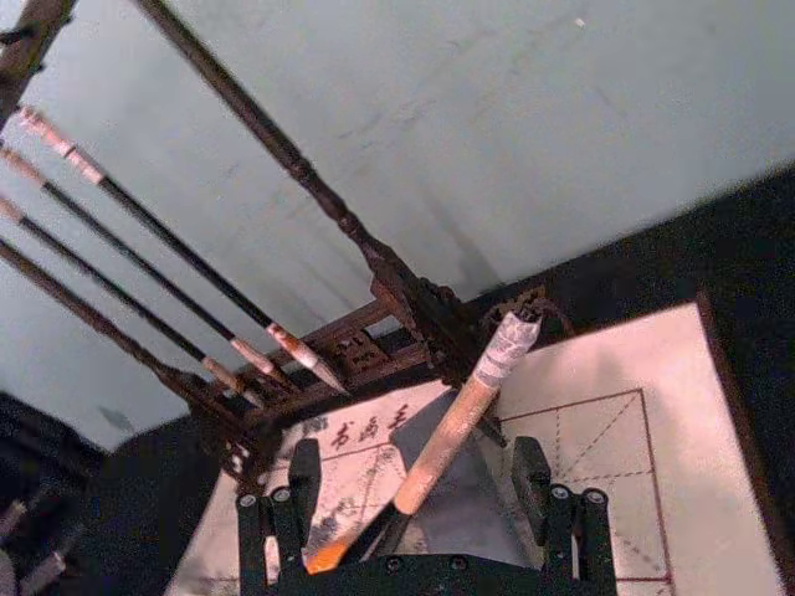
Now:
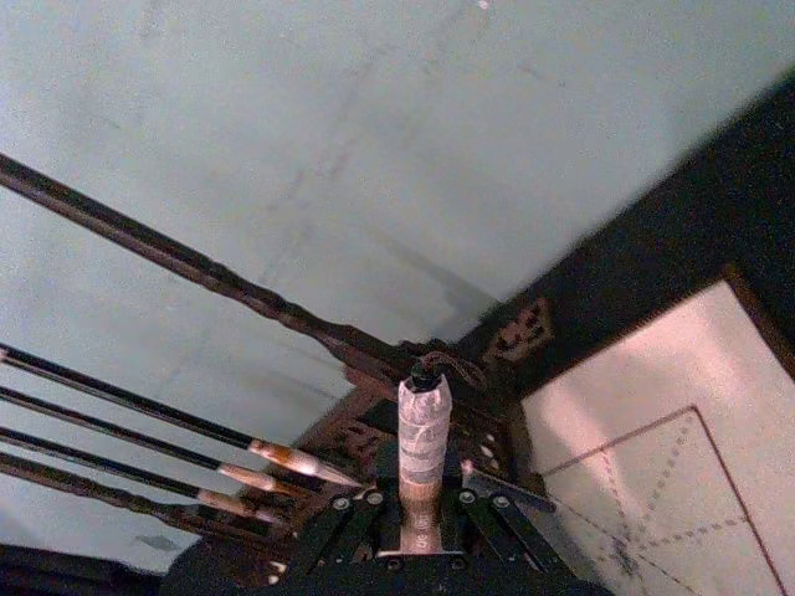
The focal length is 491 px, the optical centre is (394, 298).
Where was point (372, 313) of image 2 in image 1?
hidden
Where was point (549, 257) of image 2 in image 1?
[559, 255]
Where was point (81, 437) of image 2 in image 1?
[88, 295]
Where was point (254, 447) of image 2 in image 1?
[271, 328]
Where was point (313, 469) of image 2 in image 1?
[312, 364]
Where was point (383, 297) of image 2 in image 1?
[407, 246]
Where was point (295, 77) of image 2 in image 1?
[405, 31]
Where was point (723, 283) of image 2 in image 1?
[694, 305]
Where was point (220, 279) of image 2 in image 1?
[303, 171]
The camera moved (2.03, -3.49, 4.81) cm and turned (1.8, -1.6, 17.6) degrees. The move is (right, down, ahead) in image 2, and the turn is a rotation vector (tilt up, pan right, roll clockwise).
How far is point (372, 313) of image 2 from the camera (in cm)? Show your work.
Same point in image 1: hidden, so can't triangulate
Depth ~ 40.7 cm
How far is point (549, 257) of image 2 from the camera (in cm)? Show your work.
Same point in image 1: (559, 255)
Lens distortion: small
With the camera's turn undone = (559, 255) rotated by (-1.8, 1.6, -17.6) degrees = (555, 220)
Disparity in y = 220 - 257 = -37 px
Pixels from centre = 220 - 298 = -78 px
Depth = (focal length * move down - pixels from centre * move ahead) / disparity = (491 * (-3.49) - (-78) * 4.81) / (-37) = (-1713.59 - (-375.18)) / (-37) = -1338.41 / (-37) = 36.2 cm
